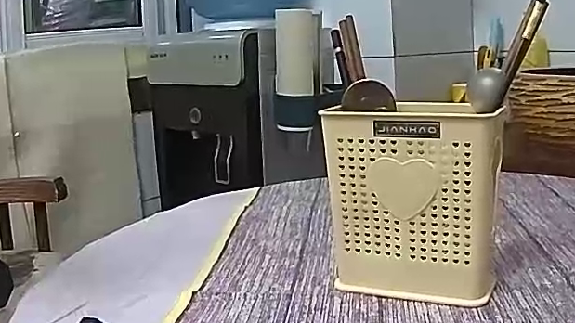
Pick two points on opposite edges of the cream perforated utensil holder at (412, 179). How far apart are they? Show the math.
Actual size ≈ 13.4 cm
Edges: (330, 195), (496, 207)
Size in pixels = sqrt((496 - 330)^2 + (207 - 195)^2) = 166 px
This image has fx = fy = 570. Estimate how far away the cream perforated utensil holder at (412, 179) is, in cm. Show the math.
Depth = focal length * actual size / size in pixels = 570 * 13.4 / 166 = 46.0 cm
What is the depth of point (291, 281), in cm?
50.4
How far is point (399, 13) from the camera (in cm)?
119.5
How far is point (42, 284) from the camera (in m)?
0.494
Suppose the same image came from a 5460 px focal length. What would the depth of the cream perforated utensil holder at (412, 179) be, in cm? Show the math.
Depth = focal length * actual size / size in pixels = 5460 * 13.4 / 166 = 440.7 cm
